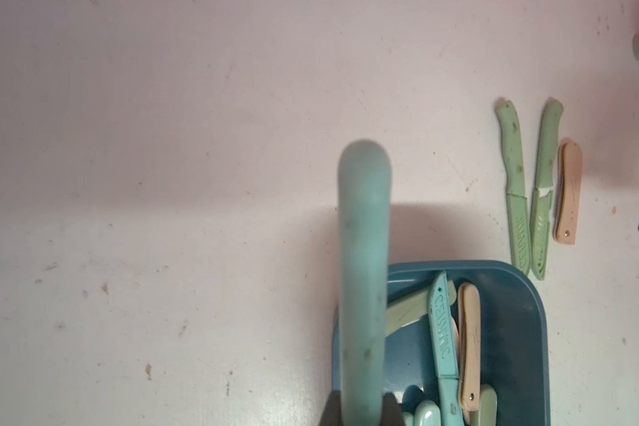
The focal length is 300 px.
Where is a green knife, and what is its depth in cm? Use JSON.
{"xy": [547, 148], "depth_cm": 30.1}
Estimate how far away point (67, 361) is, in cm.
20.3
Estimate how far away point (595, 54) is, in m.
0.33
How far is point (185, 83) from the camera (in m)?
0.23
